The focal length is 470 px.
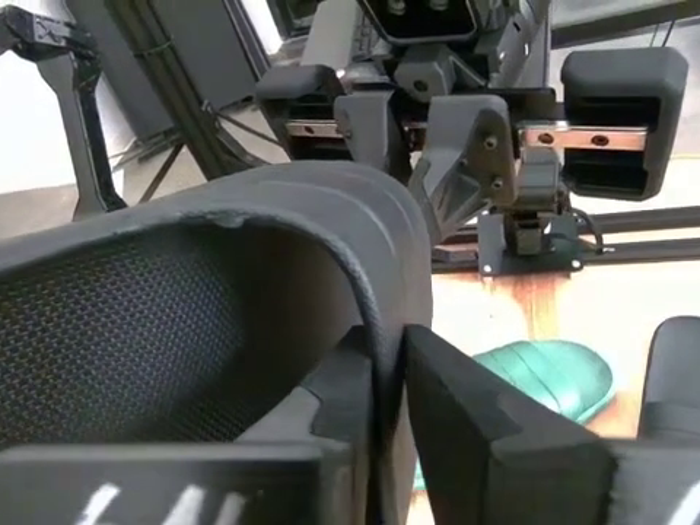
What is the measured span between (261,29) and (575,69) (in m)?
3.417

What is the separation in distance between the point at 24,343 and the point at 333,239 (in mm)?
101

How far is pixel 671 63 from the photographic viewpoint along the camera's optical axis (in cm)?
17.8

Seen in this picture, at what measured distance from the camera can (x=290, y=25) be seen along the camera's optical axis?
3.476m

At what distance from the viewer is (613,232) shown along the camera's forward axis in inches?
24.28

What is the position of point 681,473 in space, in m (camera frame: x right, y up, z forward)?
(0.025, -0.016, 0.035)

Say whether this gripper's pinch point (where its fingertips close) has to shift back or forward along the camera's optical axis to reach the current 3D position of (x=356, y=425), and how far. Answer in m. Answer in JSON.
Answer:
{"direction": "back", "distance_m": 0.045}

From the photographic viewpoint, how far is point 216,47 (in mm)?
2891

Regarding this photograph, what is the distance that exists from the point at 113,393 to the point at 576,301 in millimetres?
554

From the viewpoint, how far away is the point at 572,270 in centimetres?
59.7

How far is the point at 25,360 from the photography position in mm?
130

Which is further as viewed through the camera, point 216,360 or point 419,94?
point 419,94

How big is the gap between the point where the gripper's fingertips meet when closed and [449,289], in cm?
54.5

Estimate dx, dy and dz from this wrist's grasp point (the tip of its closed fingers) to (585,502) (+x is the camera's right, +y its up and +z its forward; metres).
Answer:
(0.010, -0.002, -0.069)

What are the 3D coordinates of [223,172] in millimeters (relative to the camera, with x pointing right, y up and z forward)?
(-150, 107, 563)

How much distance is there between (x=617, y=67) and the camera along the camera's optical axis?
179 mm

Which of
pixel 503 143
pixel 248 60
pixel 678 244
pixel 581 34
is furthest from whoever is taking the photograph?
pixel 248 60

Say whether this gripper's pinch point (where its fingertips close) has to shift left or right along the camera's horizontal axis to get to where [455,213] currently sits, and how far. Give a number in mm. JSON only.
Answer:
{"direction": "right", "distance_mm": 34}

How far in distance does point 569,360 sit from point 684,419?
10.6 cm

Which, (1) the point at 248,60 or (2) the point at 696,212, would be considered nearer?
(2) the point at 696,212

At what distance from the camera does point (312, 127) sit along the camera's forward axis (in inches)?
9.65

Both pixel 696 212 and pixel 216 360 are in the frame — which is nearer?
pixel 216 360

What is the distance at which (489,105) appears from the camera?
7.15 inches

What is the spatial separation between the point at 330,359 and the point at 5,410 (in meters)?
0.104

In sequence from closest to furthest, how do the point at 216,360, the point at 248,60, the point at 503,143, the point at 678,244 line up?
the point at 216,360 < the point at 503,143 < the point at 678,244 < the point at 248,60

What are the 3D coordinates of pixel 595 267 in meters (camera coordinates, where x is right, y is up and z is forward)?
(0.311, -0.006, 0.600)

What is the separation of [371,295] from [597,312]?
555 mm
